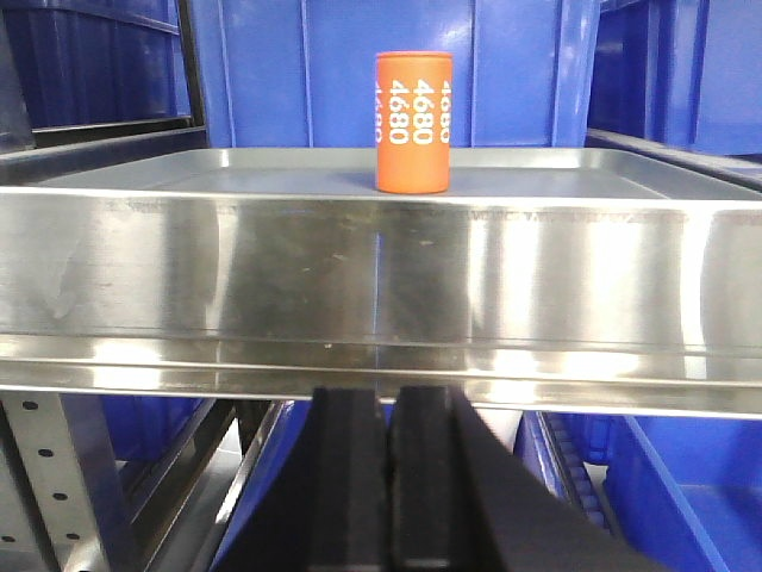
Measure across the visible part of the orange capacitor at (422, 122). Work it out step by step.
Real size ≈ 4.4 cm
Endpoints: (378, 122), (450, 122)
Apparent size = 450 - 378 = 72 px
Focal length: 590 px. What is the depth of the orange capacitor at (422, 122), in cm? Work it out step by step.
Depth = focal length * real size / apparent size = 590 * 4.4 / 72 = 36.1 cm
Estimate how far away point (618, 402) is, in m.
0.27
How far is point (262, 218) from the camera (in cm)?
25.5
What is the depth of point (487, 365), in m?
0.27
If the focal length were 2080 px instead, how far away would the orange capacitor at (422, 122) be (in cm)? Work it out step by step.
Depth = focal length * real size / apparent size = 2080 * 4.4 / 72 = 127.1 cm
